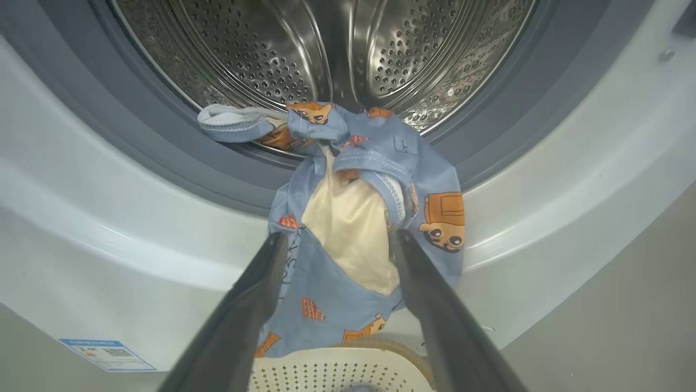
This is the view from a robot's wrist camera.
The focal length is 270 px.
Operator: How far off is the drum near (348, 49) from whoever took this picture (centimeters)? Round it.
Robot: Around 42 centimeters.
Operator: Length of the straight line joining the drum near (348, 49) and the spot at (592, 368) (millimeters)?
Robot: Around 646 millimeters.
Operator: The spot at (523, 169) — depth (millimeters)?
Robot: Around 192 millimeters.
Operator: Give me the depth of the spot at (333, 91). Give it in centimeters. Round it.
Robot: Roughly 47 centimeters.
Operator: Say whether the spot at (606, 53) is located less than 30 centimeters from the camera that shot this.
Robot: yes
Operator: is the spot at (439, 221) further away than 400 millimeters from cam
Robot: no
